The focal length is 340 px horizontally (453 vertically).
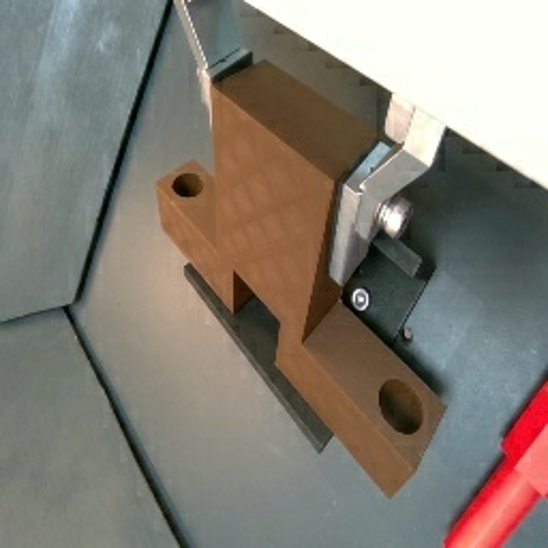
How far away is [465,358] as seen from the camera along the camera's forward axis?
0.163 metres

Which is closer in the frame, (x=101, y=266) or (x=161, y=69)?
(x=161, y=69)

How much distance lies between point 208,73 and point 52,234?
27.2 cm

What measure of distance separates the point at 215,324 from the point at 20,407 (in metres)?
0.212

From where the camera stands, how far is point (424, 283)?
6.62 inches

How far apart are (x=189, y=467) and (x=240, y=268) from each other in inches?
6.21

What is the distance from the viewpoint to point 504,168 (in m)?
0.156

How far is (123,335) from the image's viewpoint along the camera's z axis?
0.313 m

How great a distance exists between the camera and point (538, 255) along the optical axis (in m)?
0.149

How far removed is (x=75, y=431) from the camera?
0.980ft

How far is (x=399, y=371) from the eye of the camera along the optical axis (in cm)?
15.2

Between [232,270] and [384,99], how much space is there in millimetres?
112

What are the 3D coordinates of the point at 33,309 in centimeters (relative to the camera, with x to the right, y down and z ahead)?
(-24.6, 2.8, 34.6)

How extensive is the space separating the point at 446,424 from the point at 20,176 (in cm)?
37.0

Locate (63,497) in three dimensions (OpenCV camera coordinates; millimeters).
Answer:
(-169, 139, 273)

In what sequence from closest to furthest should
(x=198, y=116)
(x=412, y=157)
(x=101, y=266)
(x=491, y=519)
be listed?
1. (x=412, y=157)
2. (x=491, y=519)
3. (x=198, y=116)
4. (x=101, y=266)

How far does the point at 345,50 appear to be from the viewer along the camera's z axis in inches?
3.11

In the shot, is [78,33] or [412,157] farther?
[78,33]

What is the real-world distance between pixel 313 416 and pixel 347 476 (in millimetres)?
46

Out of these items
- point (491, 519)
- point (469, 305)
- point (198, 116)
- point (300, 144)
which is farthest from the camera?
point (198, 116)

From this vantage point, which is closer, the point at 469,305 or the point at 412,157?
the point at 412,157

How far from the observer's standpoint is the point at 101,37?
282 mm

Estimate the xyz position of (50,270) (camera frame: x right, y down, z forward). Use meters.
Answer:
(-0.220, -0.002, 0.334)
